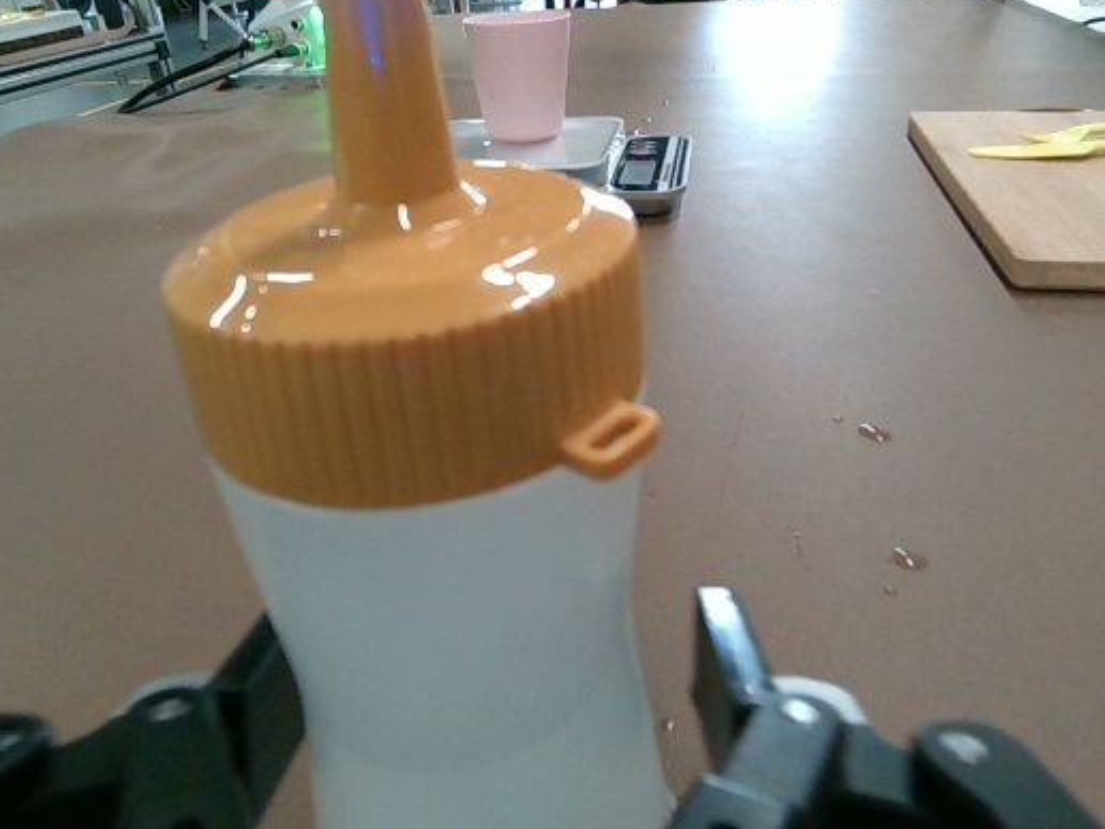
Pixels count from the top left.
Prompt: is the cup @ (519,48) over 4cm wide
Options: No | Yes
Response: Yes

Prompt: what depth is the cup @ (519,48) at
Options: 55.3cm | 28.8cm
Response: 55.3cm

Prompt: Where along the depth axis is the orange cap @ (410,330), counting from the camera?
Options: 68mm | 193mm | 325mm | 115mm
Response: 68mm

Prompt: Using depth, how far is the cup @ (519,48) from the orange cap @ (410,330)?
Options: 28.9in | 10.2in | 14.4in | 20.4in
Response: 20.4in

